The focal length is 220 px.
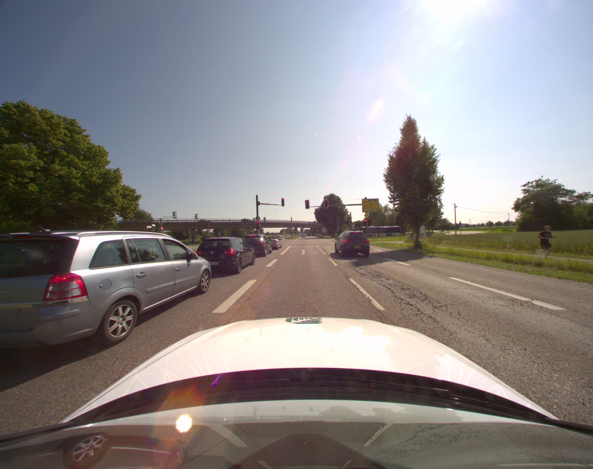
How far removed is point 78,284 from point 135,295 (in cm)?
98

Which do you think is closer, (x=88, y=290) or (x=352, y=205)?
(x=88, y=290)

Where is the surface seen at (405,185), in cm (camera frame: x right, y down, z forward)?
(882, -396, 1861)

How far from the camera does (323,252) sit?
17215 mm

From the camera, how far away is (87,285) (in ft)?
9.24

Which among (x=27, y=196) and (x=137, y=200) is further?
(x=137, y=200)

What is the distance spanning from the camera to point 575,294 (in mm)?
5150

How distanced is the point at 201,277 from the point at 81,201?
77.3 ft

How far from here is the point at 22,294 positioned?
2516 mm

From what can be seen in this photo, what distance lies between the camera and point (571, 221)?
3841 cm

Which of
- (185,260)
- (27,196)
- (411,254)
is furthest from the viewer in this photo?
(27,196)

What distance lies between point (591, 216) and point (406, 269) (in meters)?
55.3

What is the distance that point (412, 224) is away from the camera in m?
20.9

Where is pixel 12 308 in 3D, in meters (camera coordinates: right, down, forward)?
(-3.24, 0.84, 2.49)

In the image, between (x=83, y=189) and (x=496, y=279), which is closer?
(x=496, y=279)

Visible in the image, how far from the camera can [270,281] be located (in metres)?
7.12

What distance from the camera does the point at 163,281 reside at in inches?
166

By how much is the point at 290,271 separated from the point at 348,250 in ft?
18.7

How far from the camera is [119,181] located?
22.1 metres

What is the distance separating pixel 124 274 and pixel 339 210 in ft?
234

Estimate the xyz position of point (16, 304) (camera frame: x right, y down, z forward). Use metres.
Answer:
(-3.22, 0.79, 2.51)

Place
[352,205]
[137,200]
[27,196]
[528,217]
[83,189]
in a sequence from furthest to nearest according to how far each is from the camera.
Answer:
[528,217] → [352,205] → [137,200] → [83,189] → [27,196]

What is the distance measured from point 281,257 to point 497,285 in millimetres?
10655
